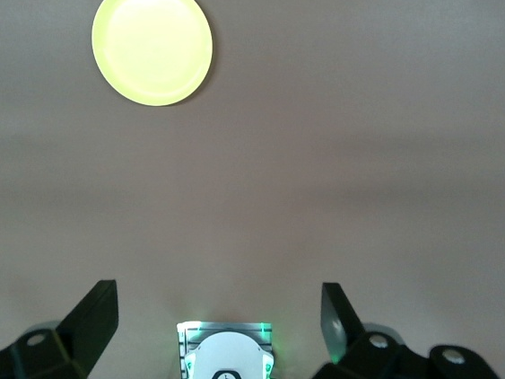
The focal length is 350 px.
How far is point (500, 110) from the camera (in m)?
0.57
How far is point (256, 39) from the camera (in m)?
0.54
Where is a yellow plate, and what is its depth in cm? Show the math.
Location: (151, 29)
Endpoints: (100, 68), (203, 16)
Size in the image = √((203 − 100)² + (68 − 16)²) = 115 px
Real size ≈ 18.3 cm
Distance from the camera = focal length × real size / size in the image = 350 × 18.3 / 115 = 55.7 cm
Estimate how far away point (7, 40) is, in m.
0.55
